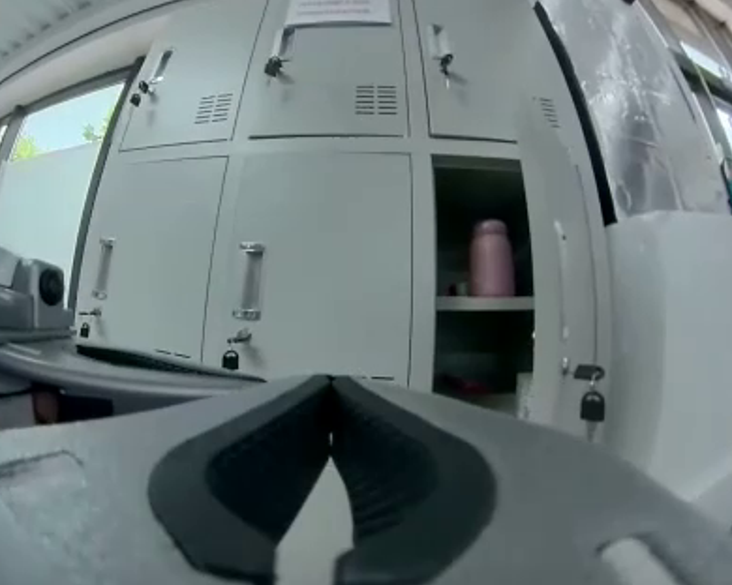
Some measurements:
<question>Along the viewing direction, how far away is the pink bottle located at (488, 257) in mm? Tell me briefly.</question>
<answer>473 mm, roughly.</answer>
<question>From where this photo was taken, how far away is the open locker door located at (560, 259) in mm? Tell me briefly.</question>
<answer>About 231 mm from the camera.</answer>
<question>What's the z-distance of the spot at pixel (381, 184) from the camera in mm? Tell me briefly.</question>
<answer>It's about 388 mm away.</answer>
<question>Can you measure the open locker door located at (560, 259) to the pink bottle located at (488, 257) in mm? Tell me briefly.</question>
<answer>Looks like 247 mm.</answer>
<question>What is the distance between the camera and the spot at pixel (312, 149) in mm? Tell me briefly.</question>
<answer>The depth is 388 mm.</answer>
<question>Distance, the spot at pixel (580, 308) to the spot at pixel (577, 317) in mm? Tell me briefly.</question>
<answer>About 28 mm, straight-line.</answer>
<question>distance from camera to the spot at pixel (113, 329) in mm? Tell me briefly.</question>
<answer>It's roughly 377 mm from the lens.</answer>
